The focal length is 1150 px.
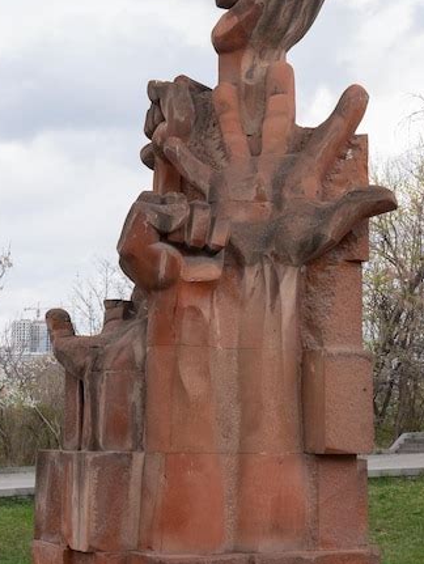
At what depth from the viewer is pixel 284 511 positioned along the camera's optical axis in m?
7.03

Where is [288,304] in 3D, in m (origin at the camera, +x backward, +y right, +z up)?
(-7.24, 0.48, -0.14)

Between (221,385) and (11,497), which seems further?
(11,497)

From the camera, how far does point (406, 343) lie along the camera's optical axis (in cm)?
2957

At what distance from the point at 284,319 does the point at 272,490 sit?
106 centimetres

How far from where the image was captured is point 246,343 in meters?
7.18

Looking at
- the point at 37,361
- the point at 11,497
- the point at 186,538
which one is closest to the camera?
the point at 186,538

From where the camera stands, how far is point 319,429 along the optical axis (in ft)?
23.2

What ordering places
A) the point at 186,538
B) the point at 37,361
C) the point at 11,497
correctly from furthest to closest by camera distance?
1. the point at 37,361
2. the point at 11,497
3. the point at 186,538

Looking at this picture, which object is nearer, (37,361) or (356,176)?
(356,176)

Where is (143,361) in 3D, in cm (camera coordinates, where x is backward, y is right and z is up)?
(-723, -43, -50)

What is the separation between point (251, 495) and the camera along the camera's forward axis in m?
6.99

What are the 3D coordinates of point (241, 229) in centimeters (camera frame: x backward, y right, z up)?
(-727, 19, 33)

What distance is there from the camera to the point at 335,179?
766 cm

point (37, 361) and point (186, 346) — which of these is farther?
point (37, 361)

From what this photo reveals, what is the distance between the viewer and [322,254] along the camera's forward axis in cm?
729

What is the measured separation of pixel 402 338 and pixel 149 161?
21.9 meters

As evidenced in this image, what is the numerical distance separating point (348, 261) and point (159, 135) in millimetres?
1578

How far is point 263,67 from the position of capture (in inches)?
307

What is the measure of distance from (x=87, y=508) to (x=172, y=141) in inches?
94.7

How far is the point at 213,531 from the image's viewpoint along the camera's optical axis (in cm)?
688

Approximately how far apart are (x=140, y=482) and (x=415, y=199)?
2322cm

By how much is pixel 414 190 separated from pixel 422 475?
13617 mm
